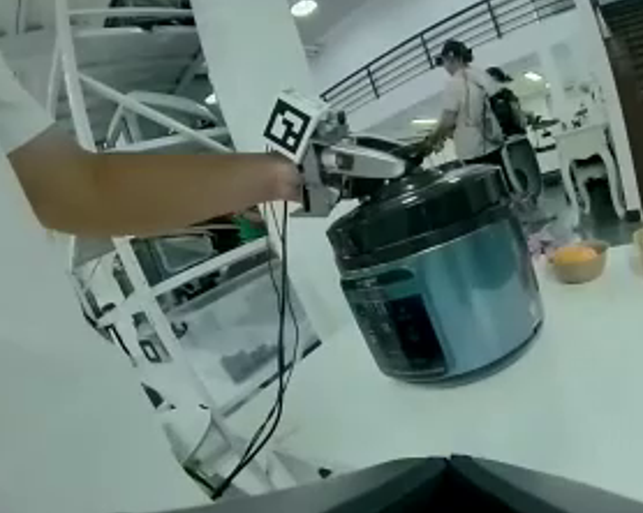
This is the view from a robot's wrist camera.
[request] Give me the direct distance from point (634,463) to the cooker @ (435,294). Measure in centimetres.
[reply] I get 24.4 cm.
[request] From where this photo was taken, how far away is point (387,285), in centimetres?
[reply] Roughly 36.6 cm.
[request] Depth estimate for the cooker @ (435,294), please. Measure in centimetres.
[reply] Close to 34.4 cm.
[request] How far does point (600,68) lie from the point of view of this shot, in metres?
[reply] It's 1.787 m away.
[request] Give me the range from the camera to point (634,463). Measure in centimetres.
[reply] Roughly 16.6 cm from the viewpoint.
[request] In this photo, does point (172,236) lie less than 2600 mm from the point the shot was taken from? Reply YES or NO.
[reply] YES.
